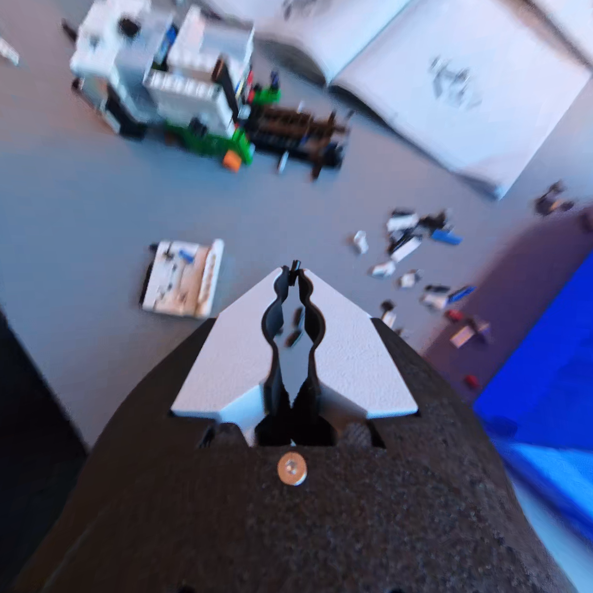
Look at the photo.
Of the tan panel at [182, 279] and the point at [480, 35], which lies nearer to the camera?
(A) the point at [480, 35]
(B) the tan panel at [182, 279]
B
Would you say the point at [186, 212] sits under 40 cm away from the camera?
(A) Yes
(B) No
A
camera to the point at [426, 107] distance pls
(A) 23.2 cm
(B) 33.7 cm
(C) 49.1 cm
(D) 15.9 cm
A
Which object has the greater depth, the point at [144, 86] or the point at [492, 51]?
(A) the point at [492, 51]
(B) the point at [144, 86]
A
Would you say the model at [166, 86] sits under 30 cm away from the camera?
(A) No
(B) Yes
B
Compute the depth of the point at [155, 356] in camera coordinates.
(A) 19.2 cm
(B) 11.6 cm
A
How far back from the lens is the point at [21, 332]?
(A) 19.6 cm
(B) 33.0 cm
A
